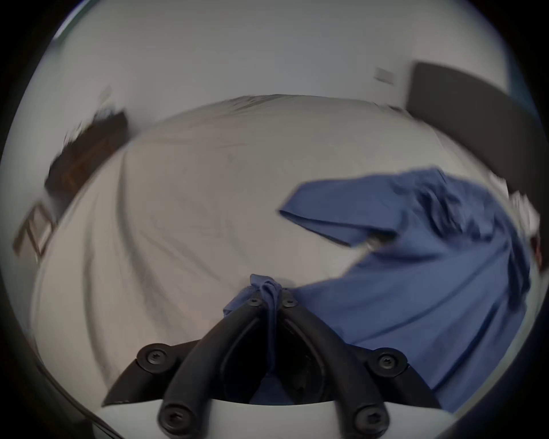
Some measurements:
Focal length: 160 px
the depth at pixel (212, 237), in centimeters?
Roughly 16.4 centimeters.
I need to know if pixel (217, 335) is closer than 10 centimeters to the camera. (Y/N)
Y.
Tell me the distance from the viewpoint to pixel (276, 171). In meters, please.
Maybe 0.226 meters.
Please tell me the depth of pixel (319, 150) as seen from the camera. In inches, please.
9.9 inches or so.
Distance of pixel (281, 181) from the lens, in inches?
That's 8.2 inches.
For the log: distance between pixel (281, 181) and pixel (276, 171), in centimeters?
Looks like 2.8 centimeters.
